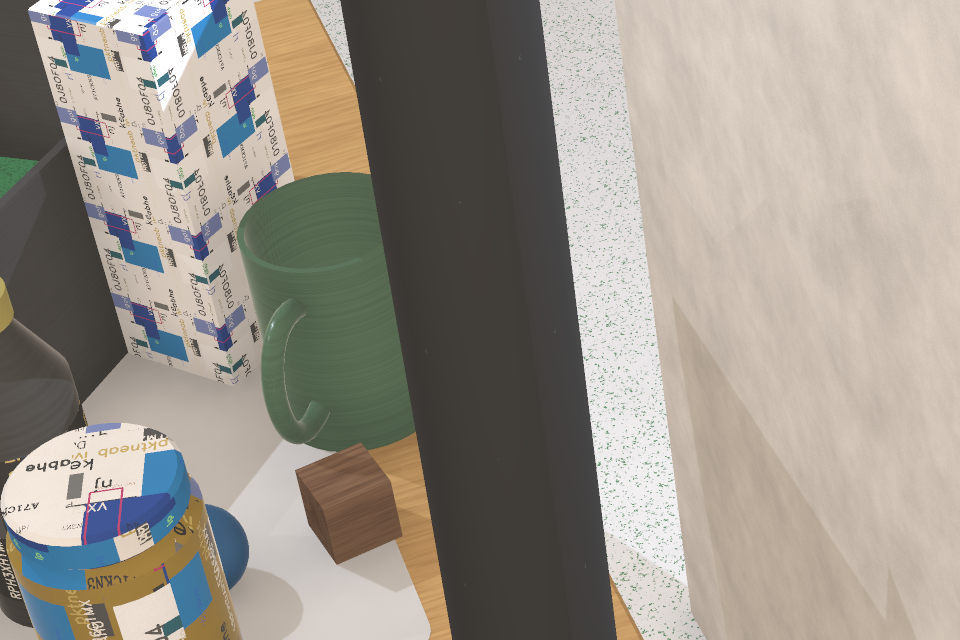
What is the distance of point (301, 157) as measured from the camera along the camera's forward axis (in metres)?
1.255

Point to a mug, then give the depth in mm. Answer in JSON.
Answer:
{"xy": [326, 314], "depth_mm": 1001}

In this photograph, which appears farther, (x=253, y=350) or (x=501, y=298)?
(x=253, y=350)

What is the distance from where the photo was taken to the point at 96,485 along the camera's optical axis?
0.830 m

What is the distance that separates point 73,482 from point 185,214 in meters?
0.233

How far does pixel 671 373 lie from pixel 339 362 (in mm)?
650

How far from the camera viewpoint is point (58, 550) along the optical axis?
81.1 cm

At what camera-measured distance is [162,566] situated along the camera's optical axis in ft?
2.697

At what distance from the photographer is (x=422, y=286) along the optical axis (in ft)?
1.689

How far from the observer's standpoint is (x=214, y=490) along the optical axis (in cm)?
103.9

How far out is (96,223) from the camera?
1.084 meters

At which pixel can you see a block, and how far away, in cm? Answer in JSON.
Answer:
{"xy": [349, 503], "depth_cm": 97.4}

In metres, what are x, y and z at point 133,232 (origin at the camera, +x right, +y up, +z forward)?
(-0.159, 0.040, 1.071)

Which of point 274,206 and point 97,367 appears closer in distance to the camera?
point 274,206

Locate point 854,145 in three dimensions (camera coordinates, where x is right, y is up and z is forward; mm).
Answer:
(179, 83, 1116)

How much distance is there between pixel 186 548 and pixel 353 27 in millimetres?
380

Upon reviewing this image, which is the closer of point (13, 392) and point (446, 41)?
point (446, 41)

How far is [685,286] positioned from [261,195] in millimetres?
504

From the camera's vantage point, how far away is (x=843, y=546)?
1335 millimetres
